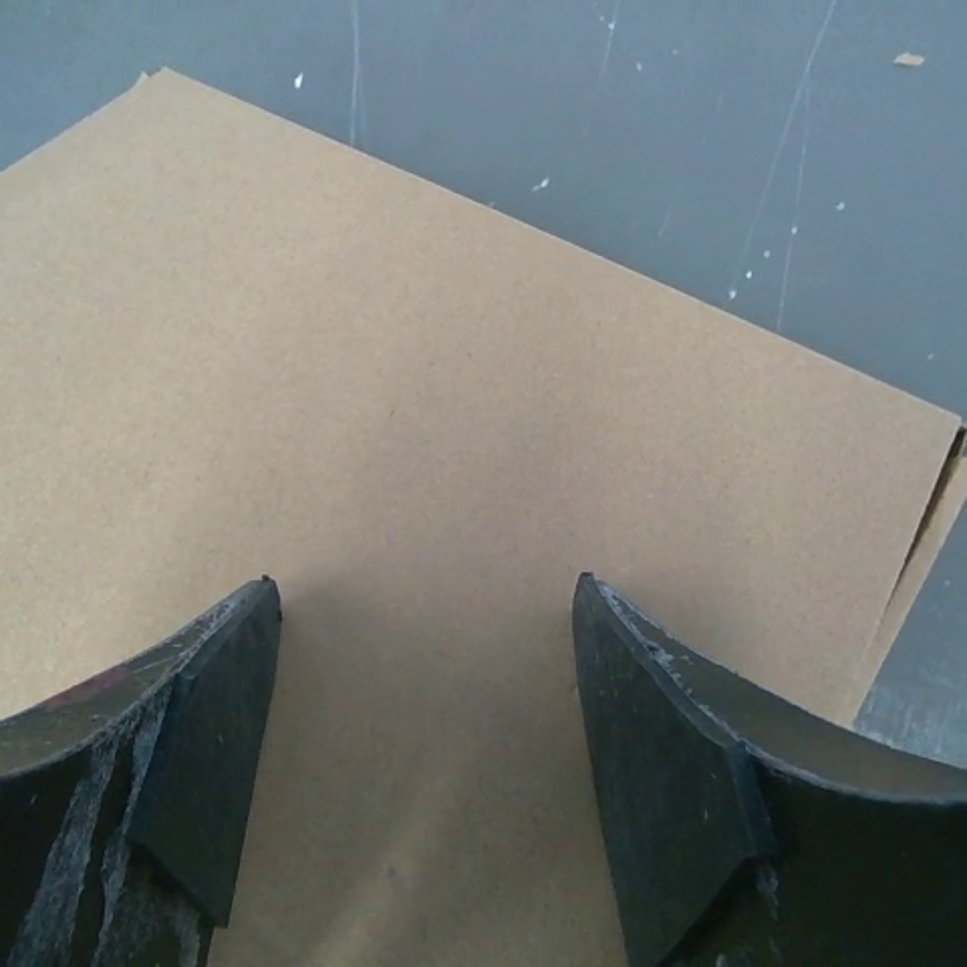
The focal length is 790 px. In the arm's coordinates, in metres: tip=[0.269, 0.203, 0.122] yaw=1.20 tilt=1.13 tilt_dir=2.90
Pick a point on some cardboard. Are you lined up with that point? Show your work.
Cardboard: at (208, 351)
Going straight down, the gripper lands at: (441, 602)
Gap right in the image: about -0.059 m
Gap up in the image: about 0.062 m
Image right, in the arm's axes = (cos(yaw), sin(yaw)) = (cos(1.20), sin(1.20)) = (0.362, 0.932)
Image up, in the arm's axes = (-sin(yaw), cos(yaw)) = (-0.932, 0.362)
Move = gap right * image right + gap up * image up = -0.059 * (0.362, 0.932) + 0.062 * (-0.932, 0.362) = (-0.079, -0.033) m
Goal = tip + move = (0.269, 0.203) + (-0.079, -0.033) = (0.190, 0.170) m
Length of the move = sqrt((-0.079)^2 + (-0.033)^2) = 0.086 m
Lined up (within 0.02 m)? 0.086 >= 0.02, so no
